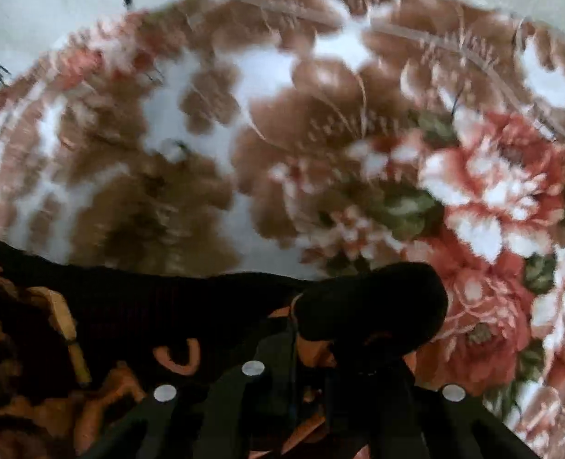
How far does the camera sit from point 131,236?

About 0.246 m.

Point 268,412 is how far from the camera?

Depth: 0.066 m.

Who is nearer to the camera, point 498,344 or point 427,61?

Point 498,344, it seems.

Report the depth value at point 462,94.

The depth is 0.217 m.

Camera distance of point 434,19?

Its depth is about 0.218 m.

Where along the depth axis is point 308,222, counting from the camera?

Somewhere near 0.221 m.

